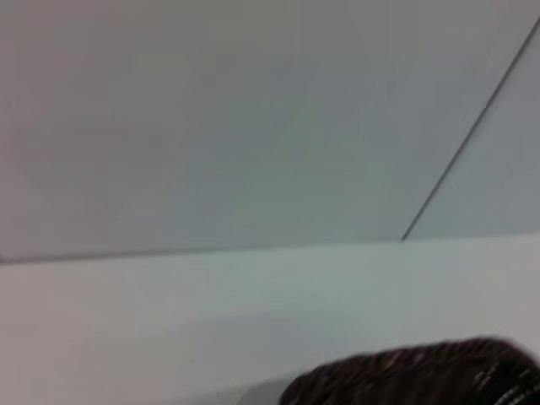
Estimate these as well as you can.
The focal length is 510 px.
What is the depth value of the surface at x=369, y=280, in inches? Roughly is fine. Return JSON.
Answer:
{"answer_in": 21}
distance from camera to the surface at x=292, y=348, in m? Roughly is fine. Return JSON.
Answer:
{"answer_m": 0.44}
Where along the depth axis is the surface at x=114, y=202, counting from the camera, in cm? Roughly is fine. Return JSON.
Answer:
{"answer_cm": 41}
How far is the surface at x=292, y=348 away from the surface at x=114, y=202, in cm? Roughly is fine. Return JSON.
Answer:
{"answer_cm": 19}
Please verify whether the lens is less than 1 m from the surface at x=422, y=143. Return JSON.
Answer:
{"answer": true}
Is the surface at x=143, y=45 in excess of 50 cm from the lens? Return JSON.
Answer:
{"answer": false}
